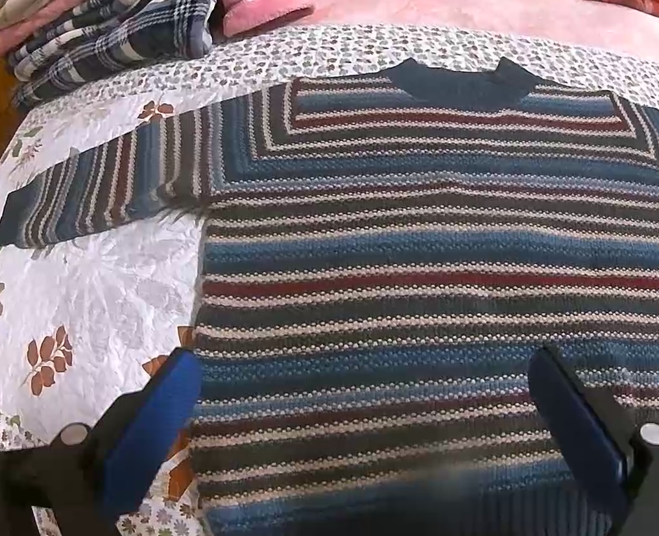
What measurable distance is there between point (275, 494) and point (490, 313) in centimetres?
21.4

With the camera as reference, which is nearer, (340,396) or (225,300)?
(340,396)

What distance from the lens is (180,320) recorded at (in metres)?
0.34

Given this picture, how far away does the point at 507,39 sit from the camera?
1.624 ft

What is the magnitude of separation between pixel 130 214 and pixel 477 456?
0.40 metres

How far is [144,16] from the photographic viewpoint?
47.9 cm

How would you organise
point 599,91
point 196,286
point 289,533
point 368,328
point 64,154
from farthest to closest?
point 64,154 → point 599,91 → point 196,286 → point 368,328 → point 289,533

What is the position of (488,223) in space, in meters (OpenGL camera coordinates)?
(0.139, 0.038, -0.331)

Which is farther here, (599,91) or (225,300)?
(599,91)

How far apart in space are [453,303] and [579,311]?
112 mm

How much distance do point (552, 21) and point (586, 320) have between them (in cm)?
56.5

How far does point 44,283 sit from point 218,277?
241 mm

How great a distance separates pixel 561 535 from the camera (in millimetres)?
202

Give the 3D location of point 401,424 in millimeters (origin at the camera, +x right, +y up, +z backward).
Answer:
(49, -112, -266)

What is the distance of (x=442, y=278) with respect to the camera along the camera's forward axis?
1.034 feet

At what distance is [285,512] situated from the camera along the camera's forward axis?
0.794 feet

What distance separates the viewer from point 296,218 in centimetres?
35.9

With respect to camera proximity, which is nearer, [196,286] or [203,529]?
[203,529]

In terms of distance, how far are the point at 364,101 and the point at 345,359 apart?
0.29 metres

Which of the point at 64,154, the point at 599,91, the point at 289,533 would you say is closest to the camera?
the point at 289,533

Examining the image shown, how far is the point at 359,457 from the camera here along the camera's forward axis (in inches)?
10.17

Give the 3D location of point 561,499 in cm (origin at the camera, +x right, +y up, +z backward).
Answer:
(16.2, -17.2, -21.7)

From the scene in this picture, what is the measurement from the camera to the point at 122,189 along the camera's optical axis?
415 mm
